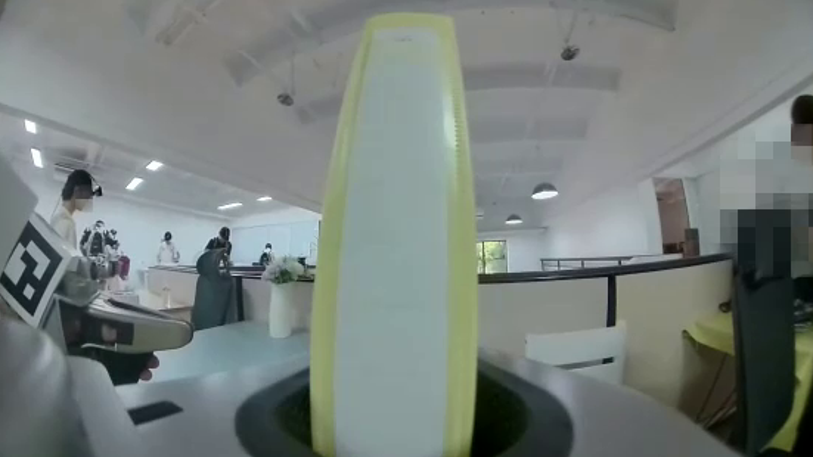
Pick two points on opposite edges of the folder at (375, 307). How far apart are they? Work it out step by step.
Actual size ≈ 4.7 cm
Endpoints: (313, 307), (477, 307)
Apparent size = 477 - 313 = 164 px
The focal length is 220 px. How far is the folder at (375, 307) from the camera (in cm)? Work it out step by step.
Distance from the camera = focal length · actual size / apparent size = 220 · 4.7 / 164 = 6.3 cm
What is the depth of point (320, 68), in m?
2.362
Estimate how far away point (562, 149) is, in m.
3.964
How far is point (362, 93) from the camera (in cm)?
7.5
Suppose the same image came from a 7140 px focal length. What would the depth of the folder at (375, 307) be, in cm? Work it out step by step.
Distance from the camera = focal length · actual size / apparent size = 7140 · 4.7 / 164 = 204.6 cm
